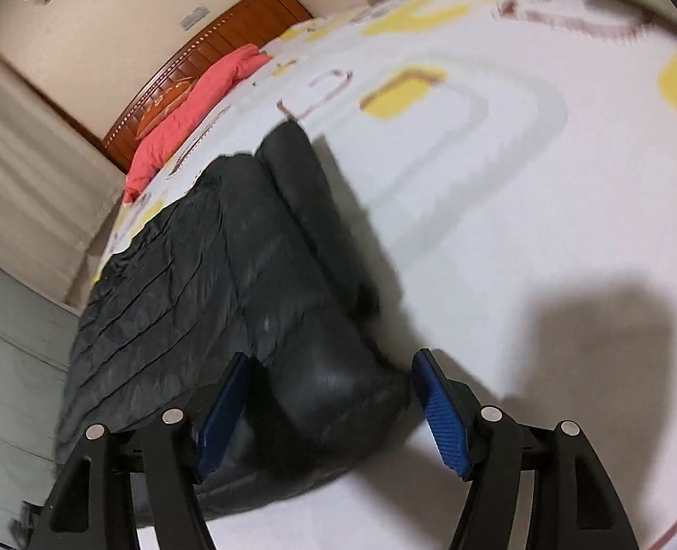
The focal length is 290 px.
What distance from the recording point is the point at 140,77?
1077 millimetres

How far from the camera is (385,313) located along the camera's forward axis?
14.0cm

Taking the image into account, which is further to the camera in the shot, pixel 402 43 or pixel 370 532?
pixel 402 43

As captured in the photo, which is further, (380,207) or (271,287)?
(380,207)

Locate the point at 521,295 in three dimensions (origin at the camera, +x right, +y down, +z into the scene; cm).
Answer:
(7.7, 0.8, 10.7)

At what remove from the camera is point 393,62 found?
0.279 metres

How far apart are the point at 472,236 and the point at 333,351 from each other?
8.8 cm

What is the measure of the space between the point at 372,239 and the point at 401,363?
0.242ft

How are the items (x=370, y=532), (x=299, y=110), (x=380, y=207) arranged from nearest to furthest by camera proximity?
(x=370, y=532)
(x=380, y=207)
(x=299, y=110)

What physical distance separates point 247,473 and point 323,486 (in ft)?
0.118

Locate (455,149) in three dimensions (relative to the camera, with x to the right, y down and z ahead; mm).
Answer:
(74, -80, 164)

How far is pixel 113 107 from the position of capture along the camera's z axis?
43.52 inches

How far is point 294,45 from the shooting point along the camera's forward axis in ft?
2.670

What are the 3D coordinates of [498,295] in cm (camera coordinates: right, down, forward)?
(6.8, 0.8, 11.3)

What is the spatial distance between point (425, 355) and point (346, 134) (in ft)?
0.694

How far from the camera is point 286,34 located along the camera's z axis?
1.076 m

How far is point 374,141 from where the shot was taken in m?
0.215

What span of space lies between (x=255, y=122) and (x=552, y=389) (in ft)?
1.699

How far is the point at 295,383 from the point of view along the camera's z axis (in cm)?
9.7

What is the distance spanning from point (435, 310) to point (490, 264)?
0.033 metres

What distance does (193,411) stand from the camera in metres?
0.071

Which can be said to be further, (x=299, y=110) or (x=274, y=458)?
(x=299, y=110)

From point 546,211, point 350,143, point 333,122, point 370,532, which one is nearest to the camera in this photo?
point 370,532
